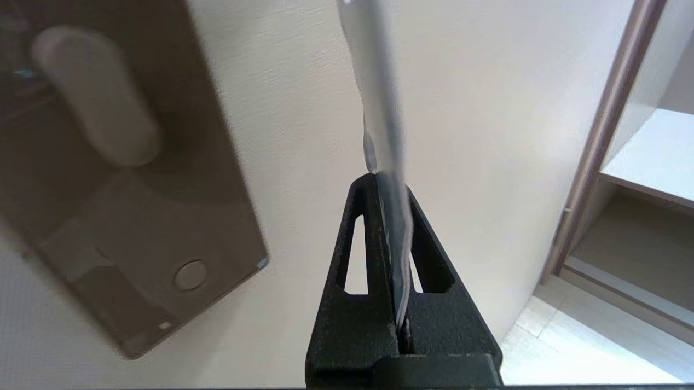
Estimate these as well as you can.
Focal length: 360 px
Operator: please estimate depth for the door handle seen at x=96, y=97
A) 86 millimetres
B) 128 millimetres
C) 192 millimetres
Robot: B
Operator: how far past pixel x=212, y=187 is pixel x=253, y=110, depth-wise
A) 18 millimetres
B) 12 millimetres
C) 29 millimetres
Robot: C
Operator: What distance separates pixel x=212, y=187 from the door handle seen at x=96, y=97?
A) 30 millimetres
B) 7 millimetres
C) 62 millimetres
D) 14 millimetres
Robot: C
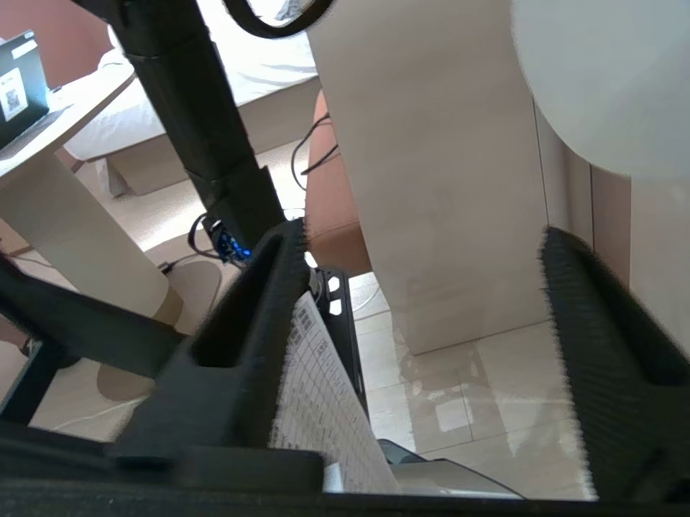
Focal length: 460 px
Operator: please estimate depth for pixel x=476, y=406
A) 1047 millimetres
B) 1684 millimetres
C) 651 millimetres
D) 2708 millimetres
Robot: A
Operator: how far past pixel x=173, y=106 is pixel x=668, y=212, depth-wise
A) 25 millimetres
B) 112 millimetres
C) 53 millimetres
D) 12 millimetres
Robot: B
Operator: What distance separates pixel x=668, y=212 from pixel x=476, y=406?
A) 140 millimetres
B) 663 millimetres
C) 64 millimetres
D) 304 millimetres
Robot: B
